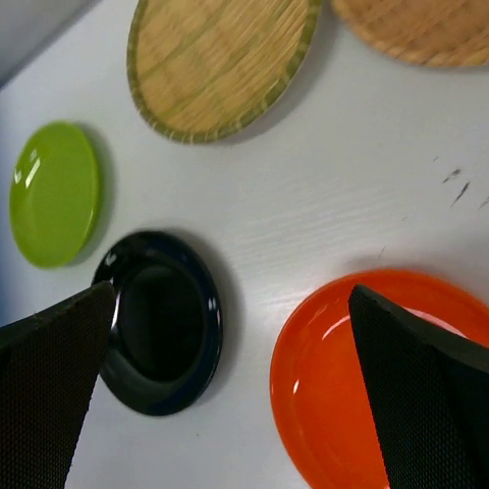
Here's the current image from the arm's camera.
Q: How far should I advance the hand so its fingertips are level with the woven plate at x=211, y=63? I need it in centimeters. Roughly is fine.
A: roughly 23cm
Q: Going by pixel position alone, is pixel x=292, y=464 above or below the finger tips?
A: below
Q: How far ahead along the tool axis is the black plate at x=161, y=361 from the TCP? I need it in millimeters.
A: roughly 54mm
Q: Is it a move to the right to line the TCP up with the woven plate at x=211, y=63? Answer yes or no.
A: no
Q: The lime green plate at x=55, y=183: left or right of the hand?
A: left
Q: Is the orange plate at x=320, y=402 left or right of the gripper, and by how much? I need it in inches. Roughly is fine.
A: 2in right
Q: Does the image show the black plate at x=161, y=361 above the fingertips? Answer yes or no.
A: no
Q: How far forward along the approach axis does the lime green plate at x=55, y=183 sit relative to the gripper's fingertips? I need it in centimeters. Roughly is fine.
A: roughly 23cm
